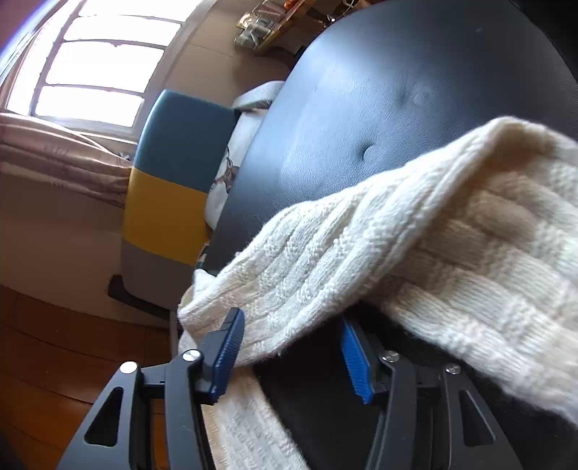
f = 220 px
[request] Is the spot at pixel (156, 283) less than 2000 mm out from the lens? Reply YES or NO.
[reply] YES
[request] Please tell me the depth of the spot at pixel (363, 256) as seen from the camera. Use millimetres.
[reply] About 95 mm
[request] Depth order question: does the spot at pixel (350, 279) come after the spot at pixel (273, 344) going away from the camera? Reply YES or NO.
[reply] NO
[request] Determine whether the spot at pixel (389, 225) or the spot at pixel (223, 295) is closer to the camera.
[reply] The spot at pixel (389, 225)
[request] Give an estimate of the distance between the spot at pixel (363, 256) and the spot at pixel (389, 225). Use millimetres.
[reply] About 18 mm
